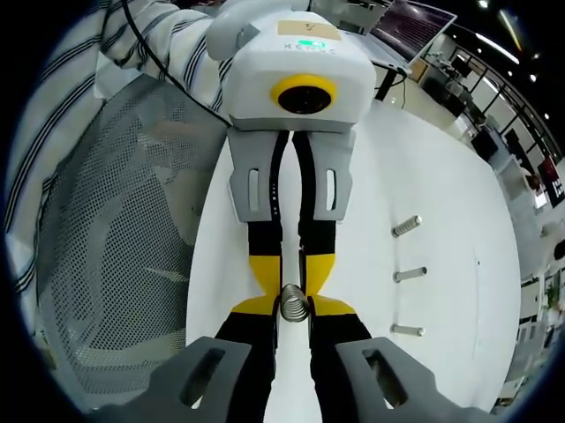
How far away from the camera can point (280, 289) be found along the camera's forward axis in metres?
0.123

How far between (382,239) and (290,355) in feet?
0.672

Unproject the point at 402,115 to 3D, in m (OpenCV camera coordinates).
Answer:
(0.343, -0.307, 0.435)

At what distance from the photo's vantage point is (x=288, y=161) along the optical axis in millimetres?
284

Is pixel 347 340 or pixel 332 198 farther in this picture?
pixel 332 198

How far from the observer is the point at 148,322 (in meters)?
0.147

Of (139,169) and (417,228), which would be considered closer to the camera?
(139,169)

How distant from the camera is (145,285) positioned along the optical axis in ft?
0.520

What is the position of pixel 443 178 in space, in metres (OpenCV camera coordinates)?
(0.391, -0.094, 0.350)

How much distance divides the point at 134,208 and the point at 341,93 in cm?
22.5

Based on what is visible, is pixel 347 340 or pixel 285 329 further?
pixel 285 329

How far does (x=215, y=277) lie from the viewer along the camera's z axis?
0.664 ft

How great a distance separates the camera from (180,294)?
20.8cm

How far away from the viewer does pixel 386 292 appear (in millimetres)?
222

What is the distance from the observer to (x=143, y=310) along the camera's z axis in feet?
0.482

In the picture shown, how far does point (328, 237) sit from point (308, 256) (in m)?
0.018

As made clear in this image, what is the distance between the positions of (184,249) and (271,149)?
0.201 metres
